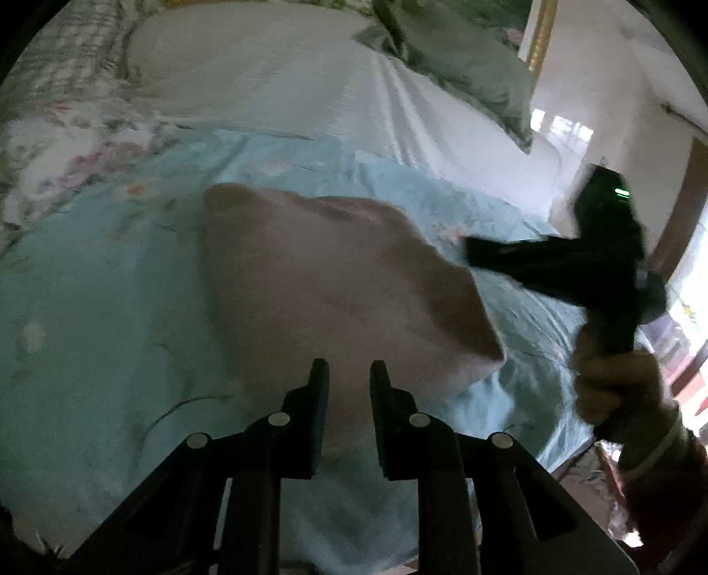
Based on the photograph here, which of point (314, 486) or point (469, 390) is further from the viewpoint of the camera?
point (469, 390)

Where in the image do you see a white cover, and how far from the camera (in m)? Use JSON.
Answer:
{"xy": [274, 75], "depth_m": 0.423}

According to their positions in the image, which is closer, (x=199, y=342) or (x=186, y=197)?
(x=199, y=342)

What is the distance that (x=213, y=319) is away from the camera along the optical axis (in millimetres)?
199

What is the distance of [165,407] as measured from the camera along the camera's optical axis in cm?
13.6

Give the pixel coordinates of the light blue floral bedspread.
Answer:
[101,309]

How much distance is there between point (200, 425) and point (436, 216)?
0.519m

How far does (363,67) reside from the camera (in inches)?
17.56

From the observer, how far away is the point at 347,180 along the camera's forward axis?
0.481 meters

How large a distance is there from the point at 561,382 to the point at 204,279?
0.402 meters

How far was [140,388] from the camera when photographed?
0.137 meters

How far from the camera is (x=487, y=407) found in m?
0.213

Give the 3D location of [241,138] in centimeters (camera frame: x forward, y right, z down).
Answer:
(47.3, -22.6, -33.5)

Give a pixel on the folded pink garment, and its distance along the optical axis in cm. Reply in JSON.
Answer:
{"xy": [336, 283], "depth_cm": 22.3}

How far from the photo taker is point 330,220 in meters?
0.287

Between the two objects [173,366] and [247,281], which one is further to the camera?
[247,281]

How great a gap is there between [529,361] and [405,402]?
0.260 metres

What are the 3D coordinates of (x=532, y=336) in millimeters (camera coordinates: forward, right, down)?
(295, 237, 50)

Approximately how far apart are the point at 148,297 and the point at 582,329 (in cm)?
36.3

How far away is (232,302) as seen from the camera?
200mm
